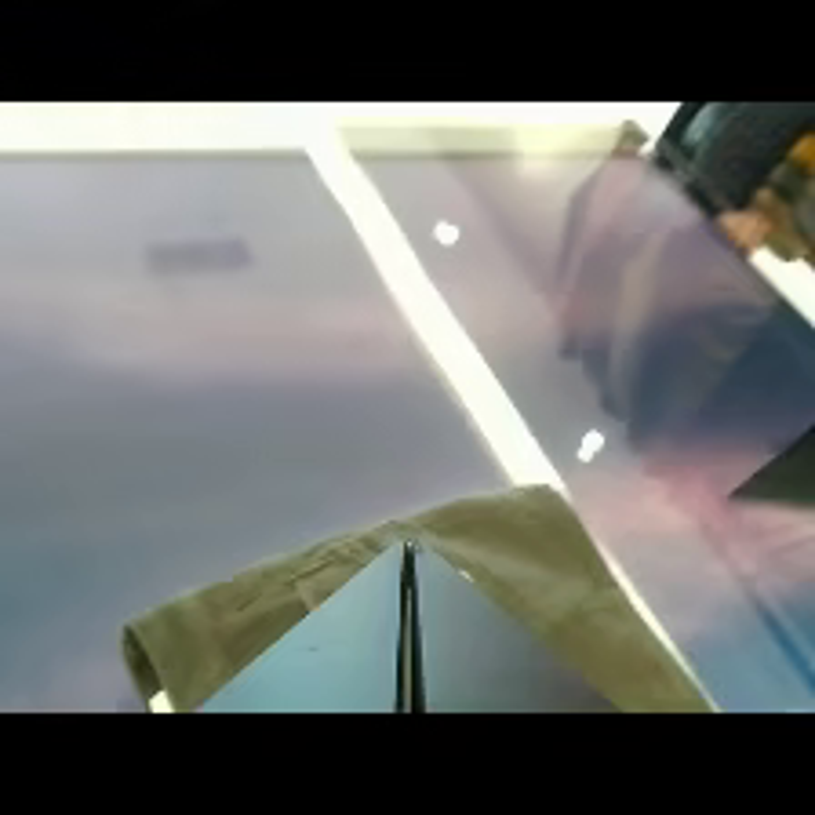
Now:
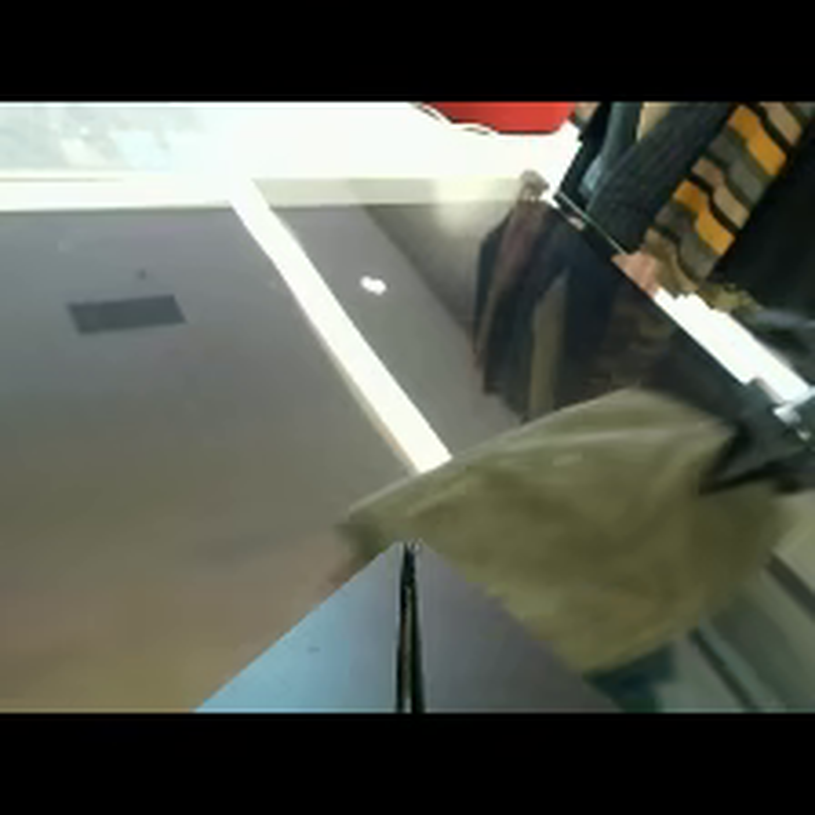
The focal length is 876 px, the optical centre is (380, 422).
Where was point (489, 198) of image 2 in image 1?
[580, 149]
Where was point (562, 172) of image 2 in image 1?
[663, 124]
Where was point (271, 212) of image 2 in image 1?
[351, 161]
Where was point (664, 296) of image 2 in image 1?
[771, 261]
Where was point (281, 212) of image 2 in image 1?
[362, 161]
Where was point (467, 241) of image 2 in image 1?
[553, 196]
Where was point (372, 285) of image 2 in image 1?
[452, 240]
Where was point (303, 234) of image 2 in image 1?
[381, 182]
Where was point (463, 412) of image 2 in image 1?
[544, 381]
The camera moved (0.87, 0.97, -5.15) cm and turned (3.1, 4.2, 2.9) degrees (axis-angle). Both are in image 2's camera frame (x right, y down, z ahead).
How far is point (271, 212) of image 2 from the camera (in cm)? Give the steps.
In image 1: (351, 161)
Lens distortion: small
Corrected for the turn = (351, 161) rotated by (-3.1, -4.2, -2.9) degrees = (275, 214)
Disparity in x = 275 - 271 = 4 px, too small to triangulate
Estimated depth ≈ 110.6 cm
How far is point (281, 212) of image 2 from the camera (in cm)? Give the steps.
In image 1: (362, 161)
Lens distortion: small
Corrected for the turn = (362, 161) rotated by (-3.1, -4.2, -2.9) degrees = (286, 214)
Disparity in x = 286 - 281 = 5 px, too small to triangulate
Estimated depth ≈ 111.4 cm
